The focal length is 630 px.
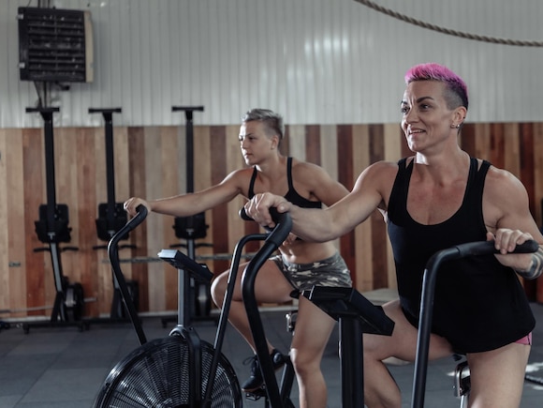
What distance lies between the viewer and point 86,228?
656 cm

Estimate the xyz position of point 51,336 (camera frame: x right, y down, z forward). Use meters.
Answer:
(-2.04, 1.23, 5.82)

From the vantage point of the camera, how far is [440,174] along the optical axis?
213 centimetres

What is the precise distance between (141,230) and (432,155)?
497cm

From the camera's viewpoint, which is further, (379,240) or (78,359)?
(379,240)

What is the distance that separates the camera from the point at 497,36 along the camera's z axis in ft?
23.2

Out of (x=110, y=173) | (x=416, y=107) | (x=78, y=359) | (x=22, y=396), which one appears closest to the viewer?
(x=416, y=107)

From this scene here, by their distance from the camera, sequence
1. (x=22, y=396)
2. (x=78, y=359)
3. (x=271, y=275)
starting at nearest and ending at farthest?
1. (x=271, y=275)
2. (x=22, y=396)
3. (x=78, y=359)

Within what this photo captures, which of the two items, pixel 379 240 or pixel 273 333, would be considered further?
pixel 379 240

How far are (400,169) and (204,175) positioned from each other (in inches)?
185

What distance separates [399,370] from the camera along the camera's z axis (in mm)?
4386

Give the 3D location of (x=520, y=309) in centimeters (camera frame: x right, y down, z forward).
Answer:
(81, 34, 205)

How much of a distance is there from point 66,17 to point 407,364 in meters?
4.55

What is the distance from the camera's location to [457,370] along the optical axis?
7.19 feet

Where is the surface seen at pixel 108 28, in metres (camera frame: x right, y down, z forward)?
(-1.73, -1.85, 6.62)

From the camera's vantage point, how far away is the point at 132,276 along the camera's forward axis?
21.8ft

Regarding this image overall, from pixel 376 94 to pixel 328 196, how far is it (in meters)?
4.20

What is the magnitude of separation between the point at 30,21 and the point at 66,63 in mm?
514

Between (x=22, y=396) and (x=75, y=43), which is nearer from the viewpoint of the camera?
(x=22, y=396)

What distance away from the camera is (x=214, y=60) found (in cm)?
676

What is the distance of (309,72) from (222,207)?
5.79ft

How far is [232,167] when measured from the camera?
676 cm

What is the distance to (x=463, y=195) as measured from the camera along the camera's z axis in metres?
2.04
